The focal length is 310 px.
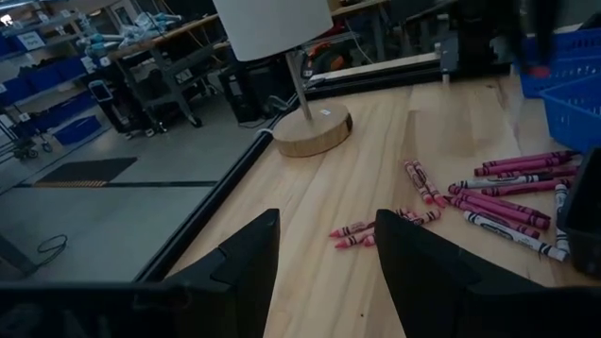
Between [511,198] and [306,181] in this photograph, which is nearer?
[511,198]

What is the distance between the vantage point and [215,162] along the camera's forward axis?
2.63 m

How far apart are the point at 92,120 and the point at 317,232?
5528 millimetres

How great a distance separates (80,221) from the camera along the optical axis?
8.278ft

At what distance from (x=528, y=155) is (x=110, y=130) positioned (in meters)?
5.58

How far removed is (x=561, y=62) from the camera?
1.298 ft

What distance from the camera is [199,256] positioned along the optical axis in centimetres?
37.6

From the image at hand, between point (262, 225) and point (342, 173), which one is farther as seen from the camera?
point (342, 173)

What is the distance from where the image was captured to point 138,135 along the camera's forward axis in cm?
415.0

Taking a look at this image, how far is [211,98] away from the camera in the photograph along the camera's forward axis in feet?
14.80

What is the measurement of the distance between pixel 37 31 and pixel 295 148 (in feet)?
17.55

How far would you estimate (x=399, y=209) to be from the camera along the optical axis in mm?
340

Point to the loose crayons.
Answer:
[489,192]

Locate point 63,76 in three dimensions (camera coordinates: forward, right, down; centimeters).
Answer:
(459.8, -357.0, -138.9)

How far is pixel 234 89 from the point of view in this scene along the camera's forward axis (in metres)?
3.12

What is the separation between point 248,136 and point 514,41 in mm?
2743

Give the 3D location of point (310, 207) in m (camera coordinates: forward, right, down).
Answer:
(0.391, 0.013, 0.049)

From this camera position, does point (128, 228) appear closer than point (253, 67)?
Yes
